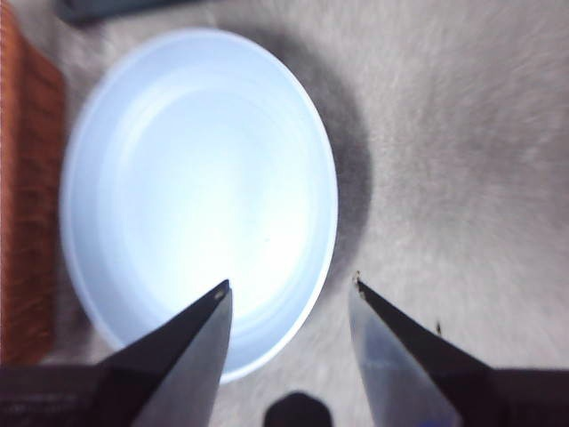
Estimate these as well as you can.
pointing line of jaws within 40 millimeters of the bare blue plate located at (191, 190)
True or false?
false
Report the distance the bare blue plate lies ahead of the fingertips along the gripper's heading. Answer in millimeters. A rough figure will do.
about 150 millimeters
